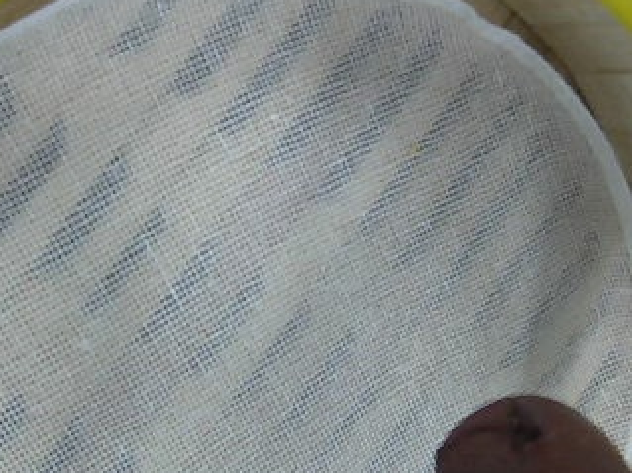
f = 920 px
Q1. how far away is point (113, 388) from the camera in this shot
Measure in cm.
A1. 20.1 cm from the camera.

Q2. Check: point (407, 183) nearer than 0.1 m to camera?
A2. Nope

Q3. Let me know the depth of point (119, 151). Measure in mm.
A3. That's 193 mm.

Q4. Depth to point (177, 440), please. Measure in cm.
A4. About 20.9 cm.

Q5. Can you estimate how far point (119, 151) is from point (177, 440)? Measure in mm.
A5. They're about 67 mm apart.

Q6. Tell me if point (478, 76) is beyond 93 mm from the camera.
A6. Yep

